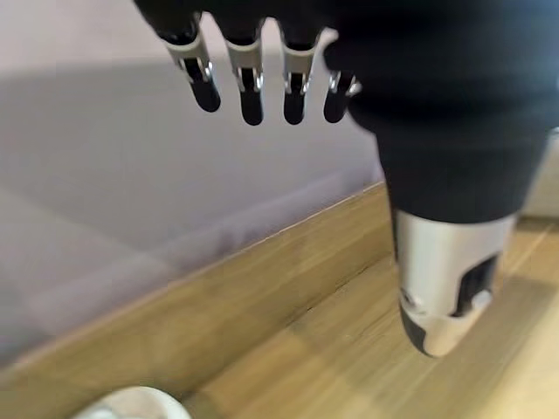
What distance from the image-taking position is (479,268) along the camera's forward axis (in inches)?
3.43

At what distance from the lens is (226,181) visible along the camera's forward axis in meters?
0.473

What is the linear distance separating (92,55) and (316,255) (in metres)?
0.386

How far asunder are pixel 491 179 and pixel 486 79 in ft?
0.080

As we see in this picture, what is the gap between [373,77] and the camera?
61 millimetres

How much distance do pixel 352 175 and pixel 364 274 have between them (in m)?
0.272

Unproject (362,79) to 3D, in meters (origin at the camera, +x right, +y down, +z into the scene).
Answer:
(0.018, -0.034, 0.065)

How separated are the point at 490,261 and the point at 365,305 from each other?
39.1 cm

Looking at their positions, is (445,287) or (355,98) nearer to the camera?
(355,98)

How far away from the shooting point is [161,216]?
42.4cm

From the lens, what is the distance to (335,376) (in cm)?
35.0

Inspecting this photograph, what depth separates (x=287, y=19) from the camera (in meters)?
0.064

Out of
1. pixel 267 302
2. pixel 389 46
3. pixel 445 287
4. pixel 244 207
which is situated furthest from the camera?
pixel 244 207

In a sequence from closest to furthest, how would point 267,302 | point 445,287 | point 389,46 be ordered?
point 389,46
point 445,287
point 267,302

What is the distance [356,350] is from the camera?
38.0 centimetres

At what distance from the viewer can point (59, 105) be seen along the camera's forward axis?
31.4 cm

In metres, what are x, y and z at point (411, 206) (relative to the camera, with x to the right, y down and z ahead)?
(0.038, -0.006, 0.082)

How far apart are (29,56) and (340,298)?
51.4 cm

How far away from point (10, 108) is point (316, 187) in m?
0.492

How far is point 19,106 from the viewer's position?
29.2 cm

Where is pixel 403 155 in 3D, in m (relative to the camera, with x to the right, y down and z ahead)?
(0.030, -0.018, 0.070)

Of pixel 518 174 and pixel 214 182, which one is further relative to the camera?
pixel 214 182

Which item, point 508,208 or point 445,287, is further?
point 445,287
